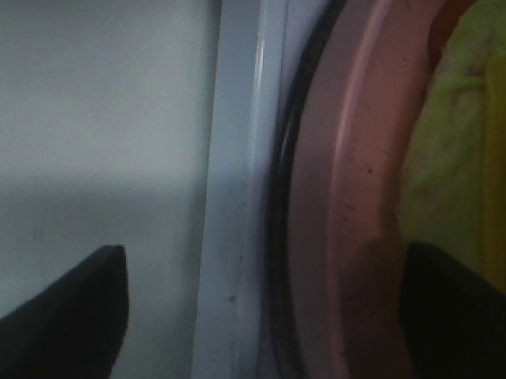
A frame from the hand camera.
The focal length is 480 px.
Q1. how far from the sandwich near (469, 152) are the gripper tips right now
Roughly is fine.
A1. Roughly 0.07 m

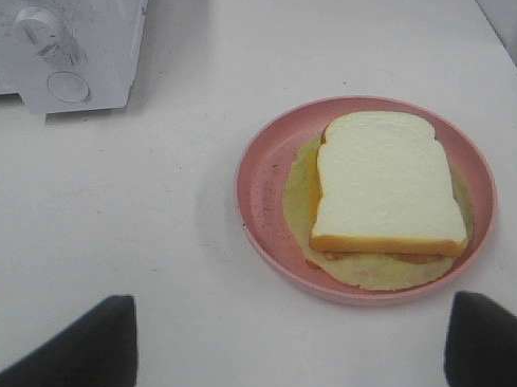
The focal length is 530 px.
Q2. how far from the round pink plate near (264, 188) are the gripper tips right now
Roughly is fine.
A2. Roughly 0.33 m

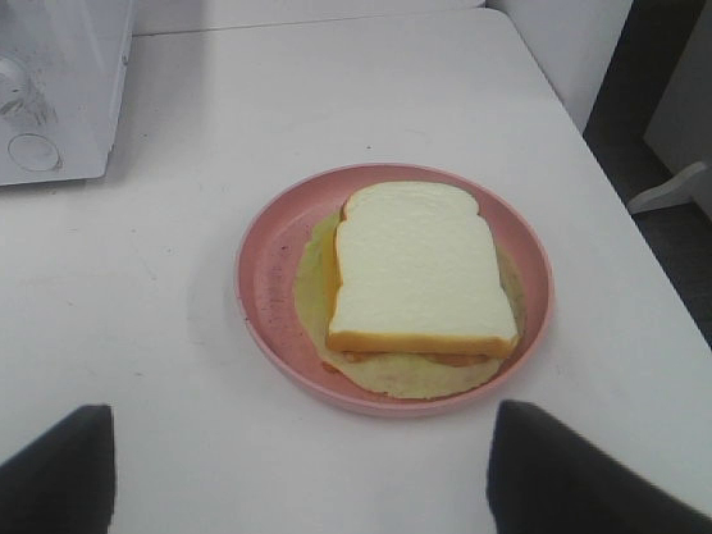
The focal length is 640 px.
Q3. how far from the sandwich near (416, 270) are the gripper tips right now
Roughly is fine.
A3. Roughly 0.29 m

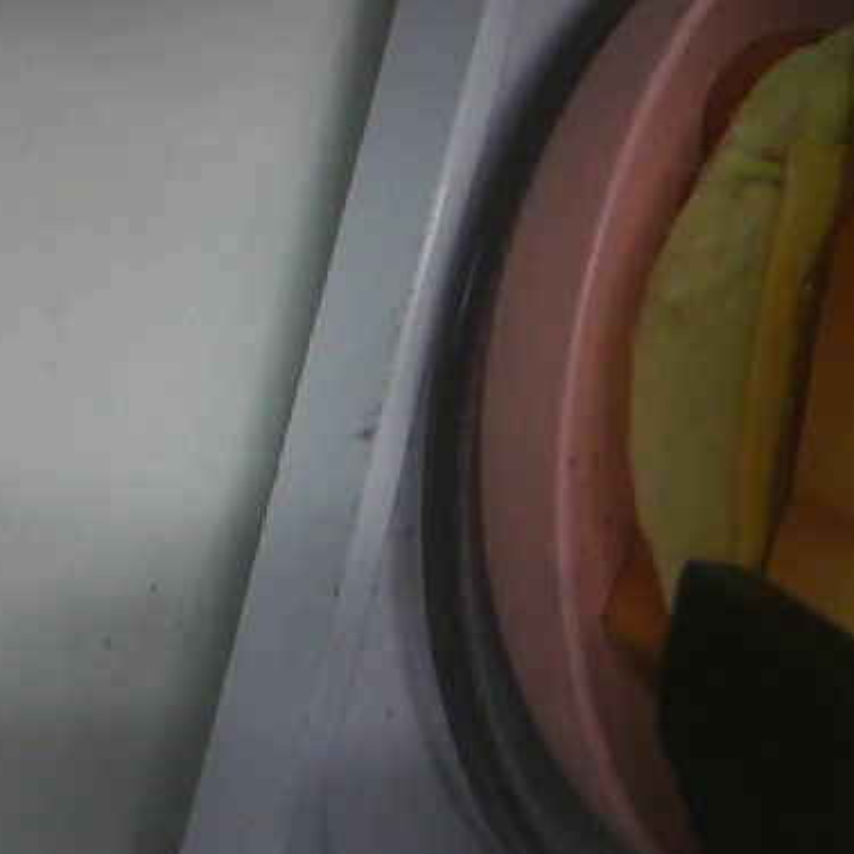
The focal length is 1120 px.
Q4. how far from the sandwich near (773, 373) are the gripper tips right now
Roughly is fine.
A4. Roughly 0.14 m

